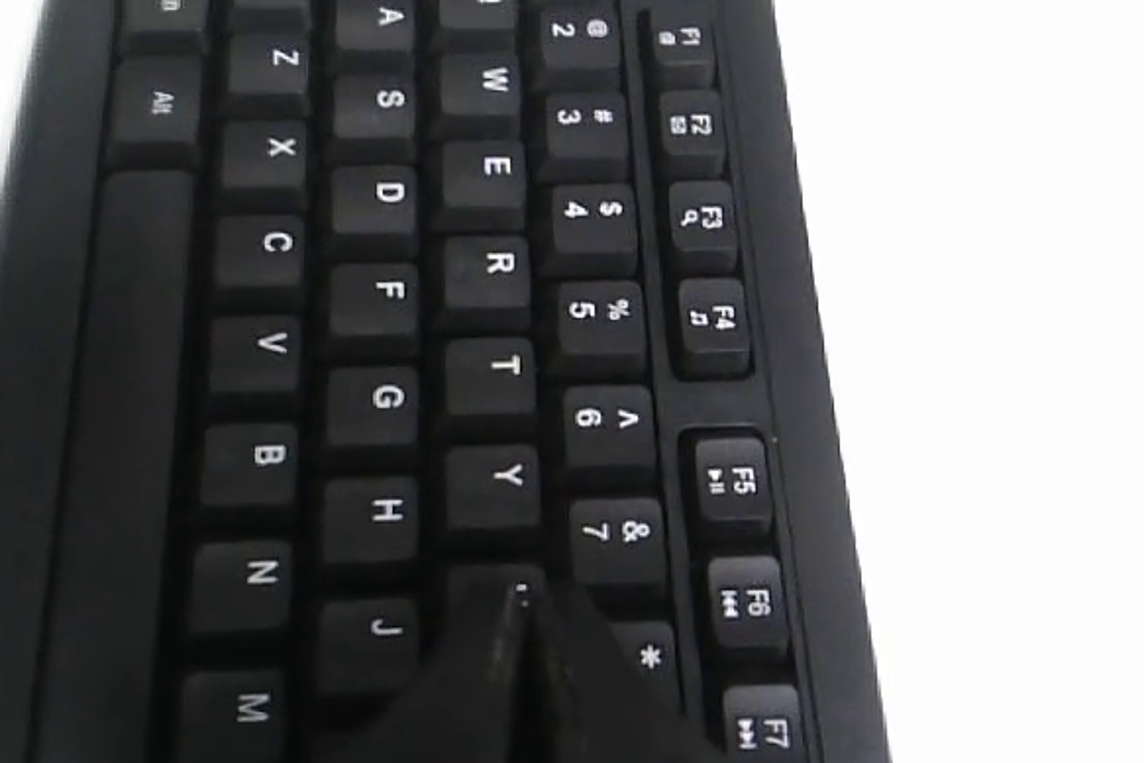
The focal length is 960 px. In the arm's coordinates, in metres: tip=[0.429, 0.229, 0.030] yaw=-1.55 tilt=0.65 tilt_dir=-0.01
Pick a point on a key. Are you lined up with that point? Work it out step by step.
Key: at (244, 579)
Spot straight below the gripper: (518, 704)
Gap right in the image ≈ -0.042 m
Gap up in the image ≈ 0.018 m
Image right, in the arm's axes = (cos(yaw), sin(yaw)) = (cos(-1.55), sin(-1.55)) = (0.021, -1.000)
Image up, in the arm's axes = (-sin(yaw), cos(yaw)) = (1.000, 0.021)
Move = gap right × image right + gap up × image up = -0.042 × (0.021, -1.000) + 0.018 × (1.000, 0.021) = (0.017, 0.042) m
New position = tip + move = (0.429, 0.229) + (0.017, 0.042) = (0.446, 0.271) m
Length of the move = √(0.017² + 0.042²) = 0.045 m
Lined up (within 0.02 m)? 0.045 ≥ 0.02, so no
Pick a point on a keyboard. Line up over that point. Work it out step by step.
Keyboard: at (391, 303)
Spot straight below the gripper: (518, 704)
Gap right in the image ≈ -0.023 m
Gap up in the image ≈ 0.064 m
Image right, in the arm's axes = (cos(yaw), sin(yaw)) = (cos(-1.55), sin(-1.55)) = (0.021, -1.000)
Image up, in the arm's axes = (-sin(yaw), cos(yaw)) = (1.000, 0.021)
Move = gap right × image right + gap up × image up = -0.023 × (0.021, -1.000) + 0.064 × (1.000, 0.021) = (0.064, 0.024) m
New position = tip + move = (0.429, 0.229) + (0.064, 0.024) = (0.493, 0.253) m
Length of the move = √(0.064² + 0.024²) = 0.068 m
Lined up already (within 0.02 m)? 0.068 ≥ 0.02, so no
